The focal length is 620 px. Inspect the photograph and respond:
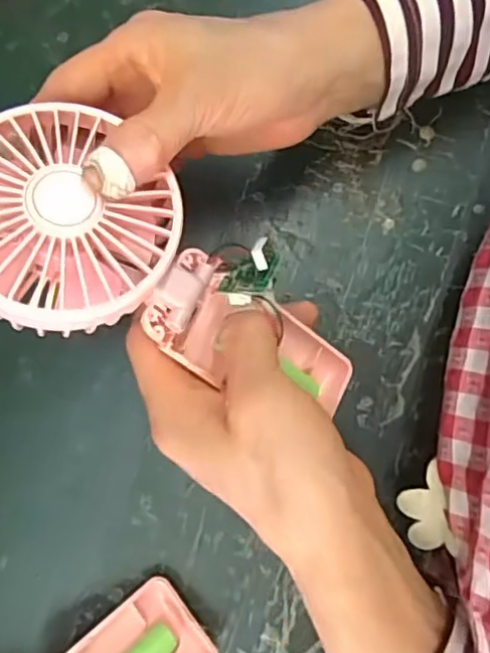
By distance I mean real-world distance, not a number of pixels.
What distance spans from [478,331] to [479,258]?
34 mm

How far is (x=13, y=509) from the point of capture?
31.8 centimetres

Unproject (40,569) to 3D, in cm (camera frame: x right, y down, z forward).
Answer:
(-10.0, 11.5, 31.8)

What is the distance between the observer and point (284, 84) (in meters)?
0.232

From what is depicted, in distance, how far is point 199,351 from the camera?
26.5 centimetres

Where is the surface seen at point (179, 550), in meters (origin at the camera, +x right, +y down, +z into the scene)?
(-0.033, 0.105, 0.318)

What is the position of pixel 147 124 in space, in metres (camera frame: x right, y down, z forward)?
(-0.036, -0.076, 0.222)

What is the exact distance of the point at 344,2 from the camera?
9.54 inches

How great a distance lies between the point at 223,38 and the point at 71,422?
20.0 cm

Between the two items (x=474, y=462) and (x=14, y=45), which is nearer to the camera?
(x=474, y=462)

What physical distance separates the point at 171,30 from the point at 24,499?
233mm

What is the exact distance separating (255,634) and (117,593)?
0.224 feet

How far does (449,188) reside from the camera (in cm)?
33.5

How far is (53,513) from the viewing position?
318mm

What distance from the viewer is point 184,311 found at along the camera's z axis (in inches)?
9.64

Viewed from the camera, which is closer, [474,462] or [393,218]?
[474,462]

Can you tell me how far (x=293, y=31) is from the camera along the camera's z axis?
0.764 feet

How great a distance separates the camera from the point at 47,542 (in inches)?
12.49

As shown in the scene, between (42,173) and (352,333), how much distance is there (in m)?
0.178

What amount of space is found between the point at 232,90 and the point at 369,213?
13.2 cm
